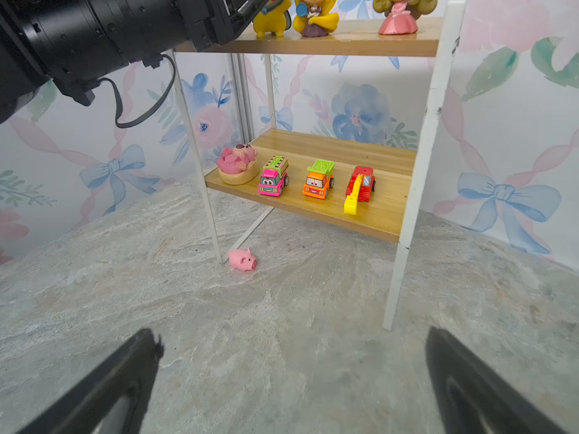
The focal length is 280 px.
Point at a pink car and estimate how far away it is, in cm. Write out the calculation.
Location: (272, 181)
Edge pixels: (269, 196), (280, 155)
Apparent size = √((280 - 269)² + (196 - 155)²) = 42 px
True size ≈ 5.3 cm
Distance = focal length × true size / apparent size = 280 × 5.3 / 42 = 35.3 cm
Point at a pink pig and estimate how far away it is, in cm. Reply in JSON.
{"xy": [243, 258], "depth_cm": 46.7}
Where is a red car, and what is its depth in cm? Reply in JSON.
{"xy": [365, 186], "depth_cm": 33.2}
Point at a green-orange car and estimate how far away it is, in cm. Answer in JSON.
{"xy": [320, 179], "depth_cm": 33.9}
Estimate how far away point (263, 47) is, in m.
0.27
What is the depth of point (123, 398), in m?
0.07
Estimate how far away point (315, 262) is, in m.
0.48
